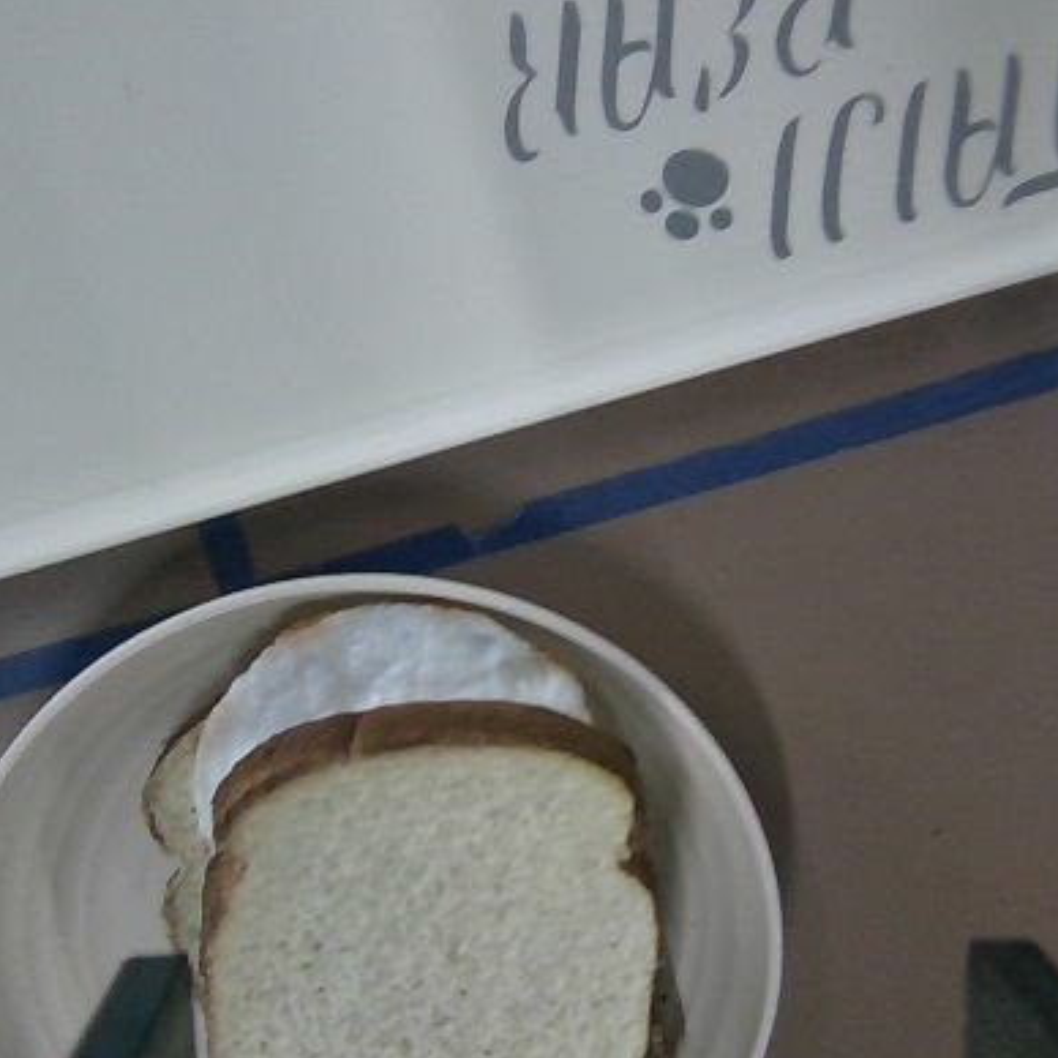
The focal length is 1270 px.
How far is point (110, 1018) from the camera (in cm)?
12.8
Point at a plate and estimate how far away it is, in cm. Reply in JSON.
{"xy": [55, 879], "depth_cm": 31.2}
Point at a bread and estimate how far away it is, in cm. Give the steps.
Position in the image: (432, 947)
Opposite edges: (203, 936), (658, 936)
Apparent size = 658 − 203 = 455 px
Physical size ≈ 9.9 cm
Depth = focal length × physical size / apparent size = 1270 × 9.9 / 455 = 27.6 cm
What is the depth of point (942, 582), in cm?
31.1
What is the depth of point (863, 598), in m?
0.311
